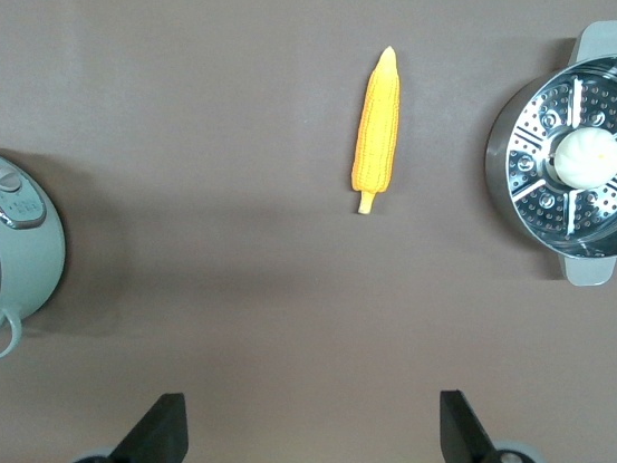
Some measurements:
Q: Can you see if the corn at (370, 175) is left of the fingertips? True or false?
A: False
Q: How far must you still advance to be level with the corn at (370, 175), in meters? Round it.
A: 0.39 m
